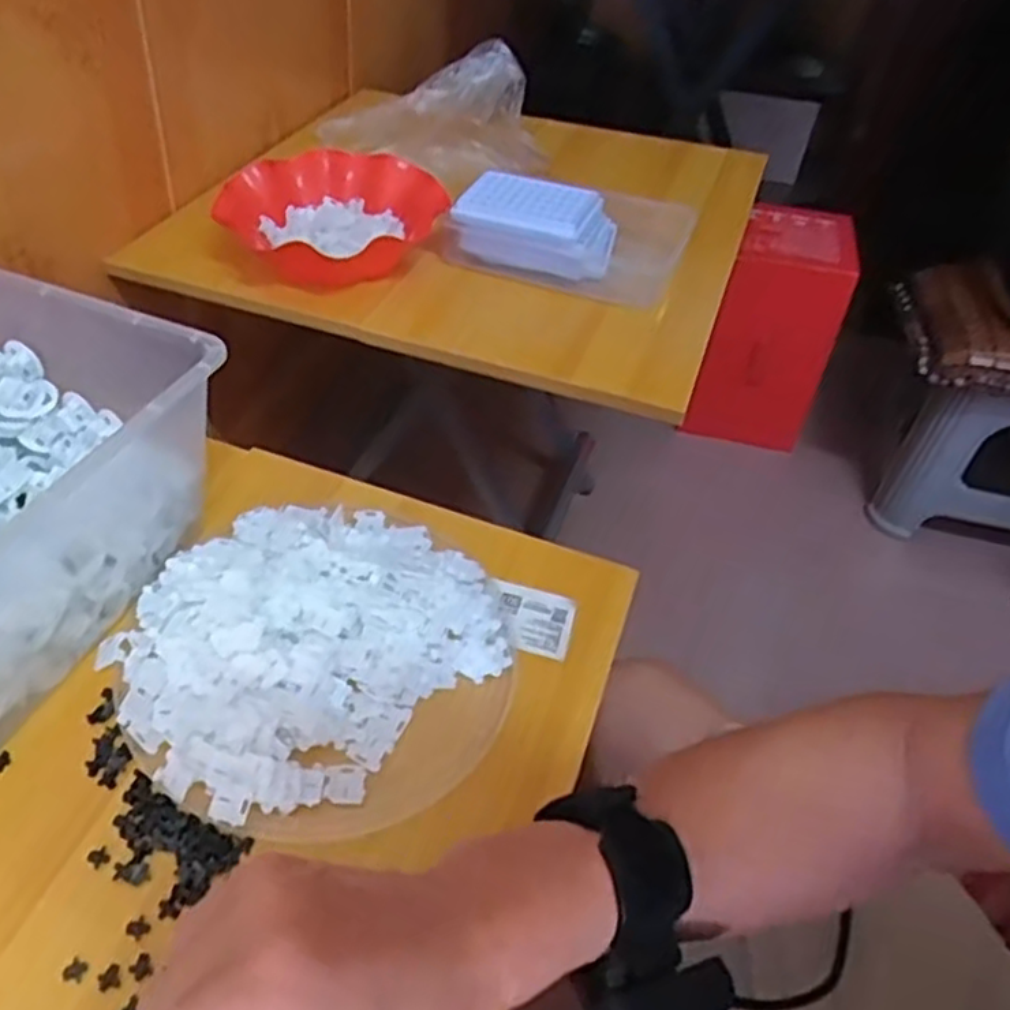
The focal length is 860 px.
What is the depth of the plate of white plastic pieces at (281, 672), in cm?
50.9
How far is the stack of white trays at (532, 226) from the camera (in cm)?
86.0
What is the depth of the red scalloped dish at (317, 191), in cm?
88.1
